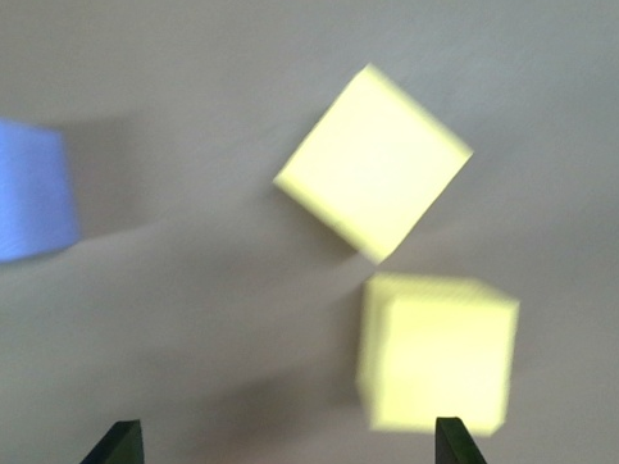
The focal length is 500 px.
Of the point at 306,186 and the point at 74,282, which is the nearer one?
the point at 306,186

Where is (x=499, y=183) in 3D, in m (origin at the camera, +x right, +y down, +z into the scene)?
(0.109, -0.027, 0.281)

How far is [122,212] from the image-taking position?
0.907ft

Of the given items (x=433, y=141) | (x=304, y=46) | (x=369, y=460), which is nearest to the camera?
(x=433, y=141)

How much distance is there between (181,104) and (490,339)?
0.200 m

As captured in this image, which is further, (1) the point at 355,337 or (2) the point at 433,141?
(1) the point at 355,337

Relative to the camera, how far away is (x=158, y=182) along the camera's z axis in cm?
27.6

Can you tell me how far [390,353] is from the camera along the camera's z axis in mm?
228

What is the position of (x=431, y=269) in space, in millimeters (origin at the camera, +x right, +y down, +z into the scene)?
(70, 22, 284)

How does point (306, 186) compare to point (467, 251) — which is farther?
point (467, 251)

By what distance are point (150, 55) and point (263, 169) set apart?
8.5 centimetres

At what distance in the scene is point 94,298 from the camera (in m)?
0.280

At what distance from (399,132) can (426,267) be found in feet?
0.315

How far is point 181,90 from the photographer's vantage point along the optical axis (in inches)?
10.70

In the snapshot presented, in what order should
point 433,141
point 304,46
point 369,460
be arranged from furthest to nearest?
1. point 369,460
2. point 304,46
3. point 433,141

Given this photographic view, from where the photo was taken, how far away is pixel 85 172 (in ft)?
0.900

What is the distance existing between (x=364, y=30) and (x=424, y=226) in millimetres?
113

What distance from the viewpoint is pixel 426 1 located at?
27.1 centimetres

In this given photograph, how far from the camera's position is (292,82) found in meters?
0.273

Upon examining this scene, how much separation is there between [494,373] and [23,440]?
10.40 inches

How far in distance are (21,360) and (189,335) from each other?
0.315 feet

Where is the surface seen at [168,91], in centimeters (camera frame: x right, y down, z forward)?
(-7.6, -7.6, 27.2)

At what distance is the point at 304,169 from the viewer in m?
0.219
